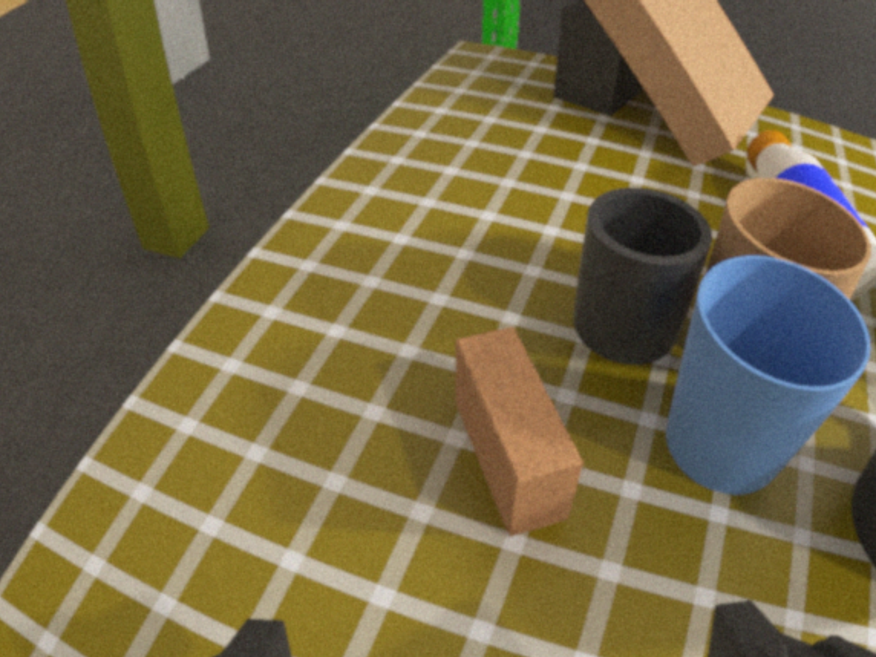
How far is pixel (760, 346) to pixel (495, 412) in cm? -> approx. 11.9 centimetres
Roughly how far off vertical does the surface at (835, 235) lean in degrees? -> approx. 0 degrees
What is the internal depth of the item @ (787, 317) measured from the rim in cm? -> approx. 7.1 centimetres
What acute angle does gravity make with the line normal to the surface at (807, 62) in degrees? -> approx. 90 degrees
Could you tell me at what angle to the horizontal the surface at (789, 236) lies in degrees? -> approx. 89 degrees
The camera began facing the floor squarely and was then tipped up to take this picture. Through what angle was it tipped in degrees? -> approx. 44 degrees
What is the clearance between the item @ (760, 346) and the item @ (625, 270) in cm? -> approx. 1.7 centimetres
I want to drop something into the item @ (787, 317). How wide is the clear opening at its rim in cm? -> approx. 6.2 centimetres
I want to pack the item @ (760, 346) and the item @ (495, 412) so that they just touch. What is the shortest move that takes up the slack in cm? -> approx. 4.9 centimetres
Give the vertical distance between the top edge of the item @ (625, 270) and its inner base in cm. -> approx. 5.4 centimetres
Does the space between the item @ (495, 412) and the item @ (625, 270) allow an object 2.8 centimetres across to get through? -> yes
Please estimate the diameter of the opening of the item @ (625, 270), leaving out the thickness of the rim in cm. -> approx. 4.4 centimetres
